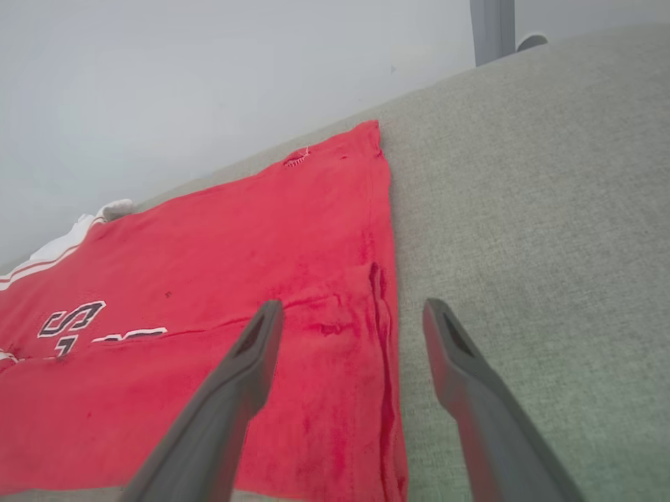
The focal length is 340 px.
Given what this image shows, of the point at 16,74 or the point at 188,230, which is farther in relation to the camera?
the point at 16,74

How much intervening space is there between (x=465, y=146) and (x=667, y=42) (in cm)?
16.4

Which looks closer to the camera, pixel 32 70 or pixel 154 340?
pixel 154 340

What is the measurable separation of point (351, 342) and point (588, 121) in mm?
203

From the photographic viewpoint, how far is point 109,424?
18.1cm

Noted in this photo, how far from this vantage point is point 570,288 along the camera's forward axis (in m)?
0.15

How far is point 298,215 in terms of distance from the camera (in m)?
0.25

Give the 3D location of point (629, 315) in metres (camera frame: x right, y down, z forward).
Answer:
(0.122, 0.027, 0.136)

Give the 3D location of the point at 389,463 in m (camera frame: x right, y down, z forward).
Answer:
(0.021, 0.082, 0.131)

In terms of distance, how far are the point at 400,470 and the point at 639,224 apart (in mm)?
156

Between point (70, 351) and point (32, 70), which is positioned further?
point (32, 70)

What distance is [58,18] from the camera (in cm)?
39.2

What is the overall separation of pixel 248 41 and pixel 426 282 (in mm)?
408

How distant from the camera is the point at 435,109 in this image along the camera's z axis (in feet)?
0.94

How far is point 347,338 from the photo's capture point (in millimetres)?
169

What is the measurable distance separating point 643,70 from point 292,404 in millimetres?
309

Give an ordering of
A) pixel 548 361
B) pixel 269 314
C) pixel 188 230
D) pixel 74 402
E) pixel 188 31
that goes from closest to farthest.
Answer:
pixel 269 314, pixel 548 361, pixel 74 402, pixel 188 230, pixel 188 31

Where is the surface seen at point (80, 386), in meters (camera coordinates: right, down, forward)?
(-0.154, 0.082, 0.207)

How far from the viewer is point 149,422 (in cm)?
17.4

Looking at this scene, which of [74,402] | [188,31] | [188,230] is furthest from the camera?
[188,31]

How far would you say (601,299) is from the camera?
0.471 ft

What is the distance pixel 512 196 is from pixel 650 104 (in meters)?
0.11

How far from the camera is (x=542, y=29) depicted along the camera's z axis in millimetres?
441
